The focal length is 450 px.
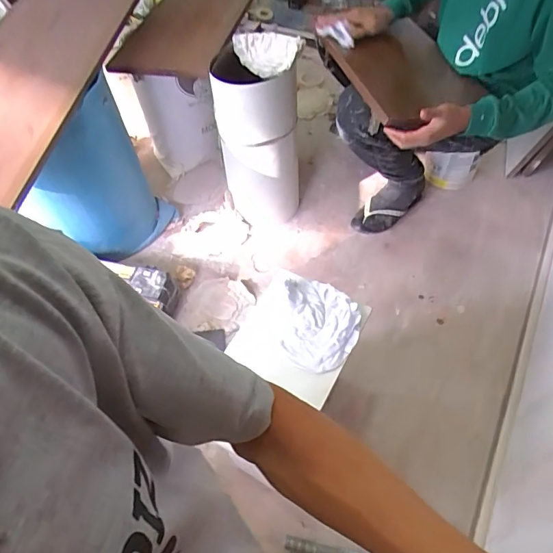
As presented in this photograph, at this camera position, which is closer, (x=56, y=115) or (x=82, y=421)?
(x=82, y=421)

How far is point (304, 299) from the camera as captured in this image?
2.811ft

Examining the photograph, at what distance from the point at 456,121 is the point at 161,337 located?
0.88 metres

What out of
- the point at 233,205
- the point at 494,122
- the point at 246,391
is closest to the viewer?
the point at 246,391

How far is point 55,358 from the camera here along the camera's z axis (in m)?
0.23

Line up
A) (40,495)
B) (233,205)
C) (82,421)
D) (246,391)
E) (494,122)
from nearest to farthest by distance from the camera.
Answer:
1. (40,495)
2. (82,421)
3. (246,391)
4. (494,122)
5. (233,205)

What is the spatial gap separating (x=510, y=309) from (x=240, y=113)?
88.5 centimetres

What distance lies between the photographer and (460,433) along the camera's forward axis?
1061 millimetres

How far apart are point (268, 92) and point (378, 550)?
1040mm

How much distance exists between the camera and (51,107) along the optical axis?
1.05 m

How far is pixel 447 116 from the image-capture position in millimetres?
945

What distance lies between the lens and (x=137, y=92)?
1.57m

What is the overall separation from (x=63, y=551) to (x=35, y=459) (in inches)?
1.67

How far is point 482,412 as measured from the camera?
1088 mm

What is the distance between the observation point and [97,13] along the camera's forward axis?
134.7cm

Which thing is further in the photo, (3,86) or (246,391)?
(3,86)

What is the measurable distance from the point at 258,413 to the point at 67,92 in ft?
3.41

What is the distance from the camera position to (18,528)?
18.3 centimetres

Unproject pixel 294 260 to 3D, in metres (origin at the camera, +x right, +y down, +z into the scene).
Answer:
(0.055, -0.049, 1.381)

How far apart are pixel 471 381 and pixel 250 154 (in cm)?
82.0

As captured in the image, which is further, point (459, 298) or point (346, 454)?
point (459, 298)

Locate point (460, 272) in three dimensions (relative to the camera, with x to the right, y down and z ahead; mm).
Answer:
(535, -13, 1322)

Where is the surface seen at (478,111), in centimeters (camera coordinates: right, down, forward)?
(42.8, -34.9, 96.2)
